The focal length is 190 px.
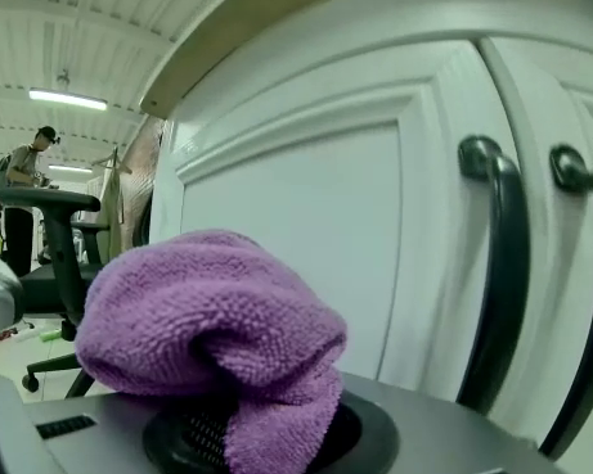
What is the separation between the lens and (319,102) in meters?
0.10

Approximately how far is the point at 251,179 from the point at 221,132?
6.2 cm

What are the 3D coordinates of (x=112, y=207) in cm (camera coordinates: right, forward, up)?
(-175.7, 142.6, 36.1)

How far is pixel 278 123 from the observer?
4.62 inches

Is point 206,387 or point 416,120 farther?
point 416,120

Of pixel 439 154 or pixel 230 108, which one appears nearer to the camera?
pixel 439 154

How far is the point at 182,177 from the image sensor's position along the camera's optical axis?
0.18 meters

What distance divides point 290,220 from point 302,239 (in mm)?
14

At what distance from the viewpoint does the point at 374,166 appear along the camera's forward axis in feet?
0.28

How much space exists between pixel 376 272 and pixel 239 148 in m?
0.12

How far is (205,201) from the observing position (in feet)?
0.52

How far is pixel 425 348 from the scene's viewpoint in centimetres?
6.3

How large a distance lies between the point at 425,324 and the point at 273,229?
0.294 feet

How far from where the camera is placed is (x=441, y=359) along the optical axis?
0.190ft

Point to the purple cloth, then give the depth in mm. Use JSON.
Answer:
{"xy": [209, 321], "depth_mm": 46}

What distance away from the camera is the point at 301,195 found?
106 mm

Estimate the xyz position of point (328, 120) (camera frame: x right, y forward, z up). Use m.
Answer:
(0.018, 0.100, 0.063)

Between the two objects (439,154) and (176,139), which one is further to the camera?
(176,139)
